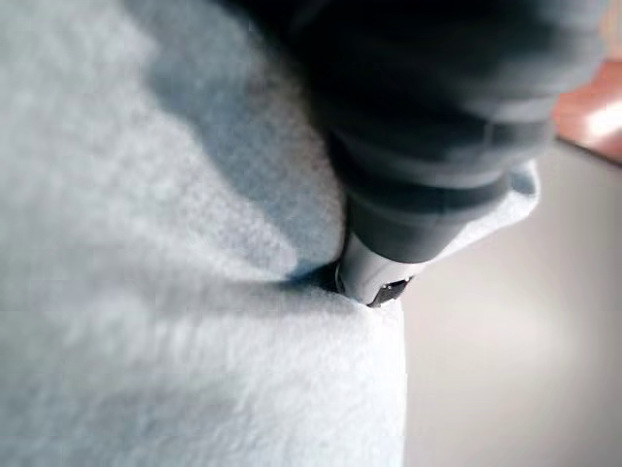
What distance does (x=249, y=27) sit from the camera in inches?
2.41

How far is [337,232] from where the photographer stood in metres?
0.077

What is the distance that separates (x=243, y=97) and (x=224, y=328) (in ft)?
0.174

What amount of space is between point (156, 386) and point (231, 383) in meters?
0.016

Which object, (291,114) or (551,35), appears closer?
(551,35)

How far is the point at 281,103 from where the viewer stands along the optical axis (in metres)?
0.069

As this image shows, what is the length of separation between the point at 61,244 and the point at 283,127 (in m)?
0.050

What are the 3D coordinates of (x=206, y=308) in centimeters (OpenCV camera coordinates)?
(-2.6, 1.6, 6.9)

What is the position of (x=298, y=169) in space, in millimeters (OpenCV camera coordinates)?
(-5, -18, 75)

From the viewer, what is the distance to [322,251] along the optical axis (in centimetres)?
7.7

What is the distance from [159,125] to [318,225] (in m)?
0.041

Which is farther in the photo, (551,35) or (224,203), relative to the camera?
(224,203)

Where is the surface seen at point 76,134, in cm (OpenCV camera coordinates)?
(-4.4, -1.9, 5.3)

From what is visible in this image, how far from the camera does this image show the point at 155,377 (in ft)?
0.200

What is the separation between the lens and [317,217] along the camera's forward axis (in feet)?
0.251

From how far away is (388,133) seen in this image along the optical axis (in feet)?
0.184

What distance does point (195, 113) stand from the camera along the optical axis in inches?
2.50

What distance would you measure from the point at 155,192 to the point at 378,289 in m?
0.060

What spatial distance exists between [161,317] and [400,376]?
0.086m

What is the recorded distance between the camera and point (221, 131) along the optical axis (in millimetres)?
66
